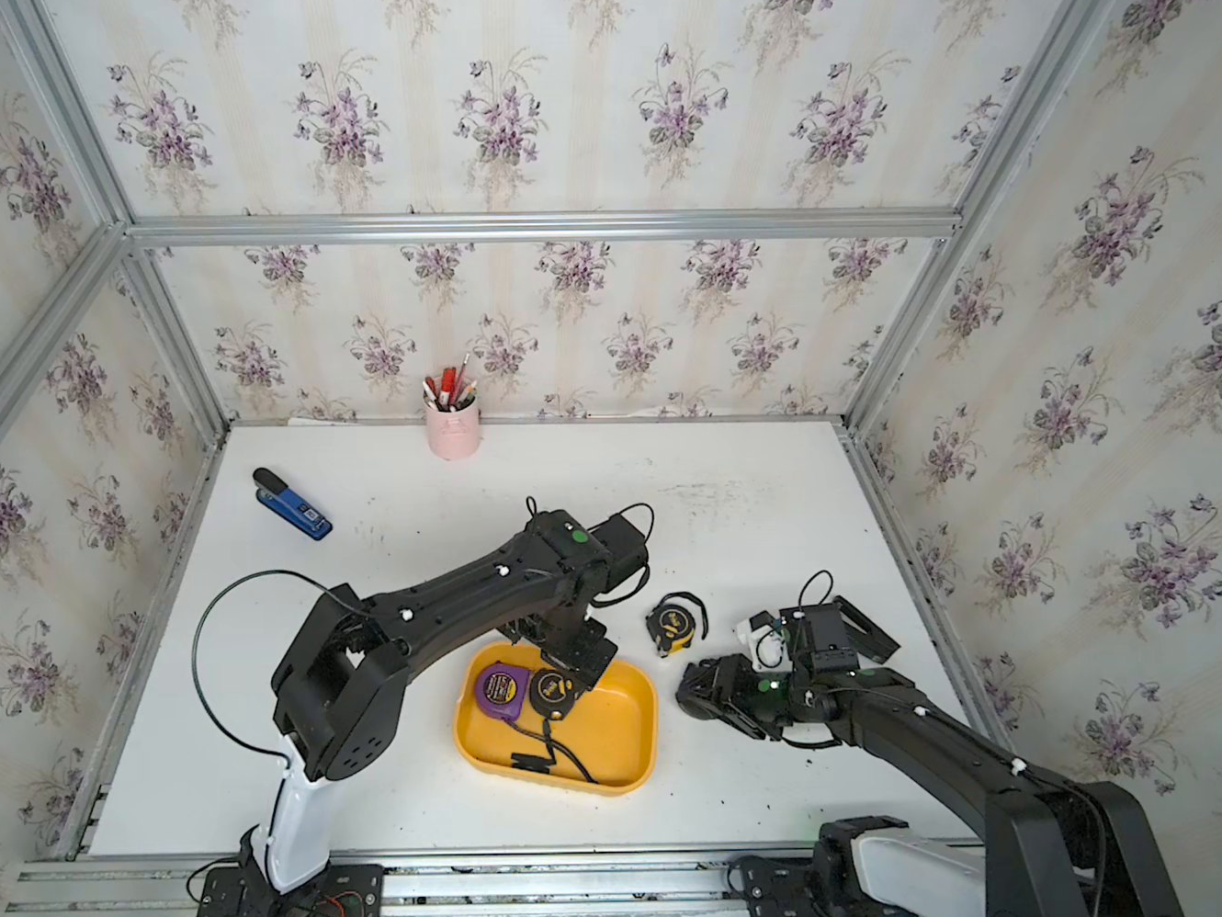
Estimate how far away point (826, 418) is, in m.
1.274
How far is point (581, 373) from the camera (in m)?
1.195
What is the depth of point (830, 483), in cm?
116.4
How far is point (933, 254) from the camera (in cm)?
101.1
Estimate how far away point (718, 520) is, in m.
1.093
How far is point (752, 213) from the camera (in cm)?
97.9
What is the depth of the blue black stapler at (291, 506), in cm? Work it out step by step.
True span ≈ 16.2 cm
Edge pixels: (252, 477), (330, 536)
Span in the image = √((330 - 252)² + (536 - 477)²) = 98 px
Focal length ≈ 670 px
Distance = focal length × true span / span in the image = 670 × 16.2 / 98 = 110.8 cm
